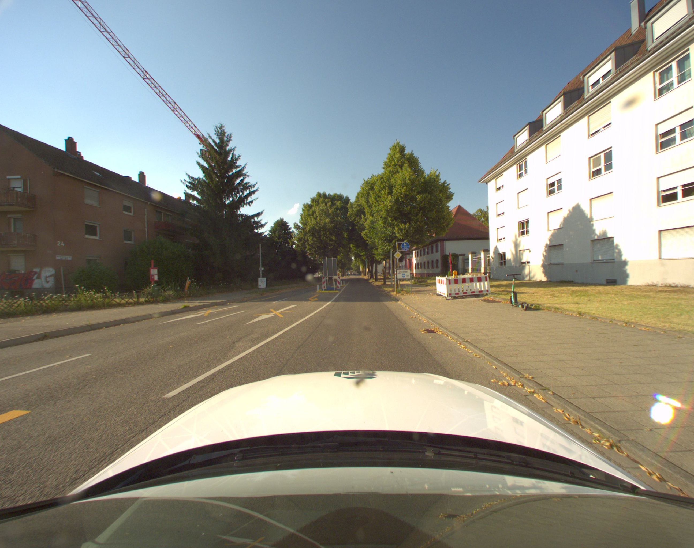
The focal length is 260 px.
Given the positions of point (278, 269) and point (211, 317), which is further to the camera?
point (278, 269)

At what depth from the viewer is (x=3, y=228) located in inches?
759

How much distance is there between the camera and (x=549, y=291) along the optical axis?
507 inches

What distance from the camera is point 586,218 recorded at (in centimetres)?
1709

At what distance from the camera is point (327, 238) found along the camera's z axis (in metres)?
41.5

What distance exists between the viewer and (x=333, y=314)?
389 inches

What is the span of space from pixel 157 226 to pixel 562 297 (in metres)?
34.9

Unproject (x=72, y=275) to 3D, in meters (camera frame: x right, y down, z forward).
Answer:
(-20.93, 0.13, 20.25)

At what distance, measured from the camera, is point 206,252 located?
82.1ft

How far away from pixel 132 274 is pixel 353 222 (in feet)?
110

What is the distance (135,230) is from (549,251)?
3766cm

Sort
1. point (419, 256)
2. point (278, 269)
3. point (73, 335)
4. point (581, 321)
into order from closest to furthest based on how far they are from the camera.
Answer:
point (581, 321) < point (73, 335) < point (278, 269) < point (419, 256)

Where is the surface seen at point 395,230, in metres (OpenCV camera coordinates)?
(3.53, -3.18, 18.99)

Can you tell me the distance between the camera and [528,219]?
916 inches

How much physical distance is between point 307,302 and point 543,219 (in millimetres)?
20514

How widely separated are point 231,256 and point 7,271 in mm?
14862

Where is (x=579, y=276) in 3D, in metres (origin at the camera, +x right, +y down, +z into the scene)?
(16.23, 0.15, 17.85)

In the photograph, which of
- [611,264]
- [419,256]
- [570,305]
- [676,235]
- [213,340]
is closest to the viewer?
[213,340]

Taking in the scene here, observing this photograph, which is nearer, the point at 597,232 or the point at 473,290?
the point at 473,290

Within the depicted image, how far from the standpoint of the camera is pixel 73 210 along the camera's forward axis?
20.4m

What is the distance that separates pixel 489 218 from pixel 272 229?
38.4 meters

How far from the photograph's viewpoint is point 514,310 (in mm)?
9032

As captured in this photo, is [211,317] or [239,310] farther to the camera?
[239,310]
